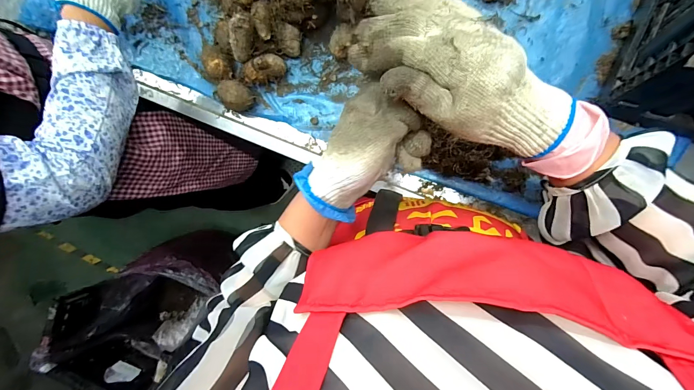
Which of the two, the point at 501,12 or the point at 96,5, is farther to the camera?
the point at 501,12

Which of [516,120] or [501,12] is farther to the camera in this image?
[501,12]

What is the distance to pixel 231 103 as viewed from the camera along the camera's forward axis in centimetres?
48.6

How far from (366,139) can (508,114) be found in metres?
0.11

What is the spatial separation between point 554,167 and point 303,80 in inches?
15.16

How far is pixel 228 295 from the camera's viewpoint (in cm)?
32.3

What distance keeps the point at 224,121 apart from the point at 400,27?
367 millimetres

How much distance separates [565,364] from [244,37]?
49.0cm

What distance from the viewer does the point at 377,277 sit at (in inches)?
8.74

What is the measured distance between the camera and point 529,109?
0.748 feet

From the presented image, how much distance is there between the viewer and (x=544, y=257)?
0.22 m

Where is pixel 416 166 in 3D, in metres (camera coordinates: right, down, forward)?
(0.064, -0.026, 0.290)

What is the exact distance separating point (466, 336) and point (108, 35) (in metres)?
0.52

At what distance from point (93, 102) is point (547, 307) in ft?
1.64

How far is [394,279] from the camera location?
0.22 metres

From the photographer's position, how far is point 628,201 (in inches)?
8.99

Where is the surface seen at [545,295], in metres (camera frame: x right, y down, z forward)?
(0.115, 0.059, 0.182)

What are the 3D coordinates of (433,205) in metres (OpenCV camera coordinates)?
(0.100, 0.012, 0.362)

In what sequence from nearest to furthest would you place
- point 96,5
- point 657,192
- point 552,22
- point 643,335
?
1. point 643,335
2. point 657,192
3. point 96,5
4. point 552,22

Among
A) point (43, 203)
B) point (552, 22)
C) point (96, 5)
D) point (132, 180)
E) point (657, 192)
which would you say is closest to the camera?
point (657, 192)

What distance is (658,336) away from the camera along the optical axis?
169 mm

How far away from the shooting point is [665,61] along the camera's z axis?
0.972 feet

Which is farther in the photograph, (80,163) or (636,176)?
(80,163)
